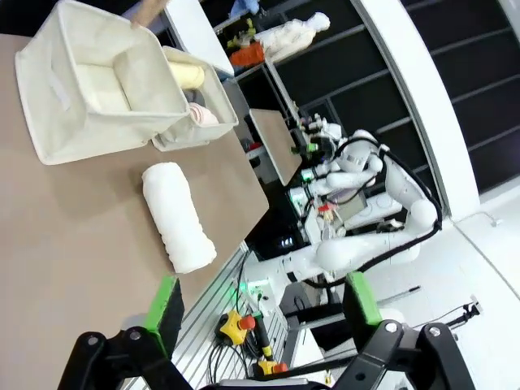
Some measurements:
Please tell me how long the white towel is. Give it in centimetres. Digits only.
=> 20
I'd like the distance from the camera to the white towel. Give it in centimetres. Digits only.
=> 51
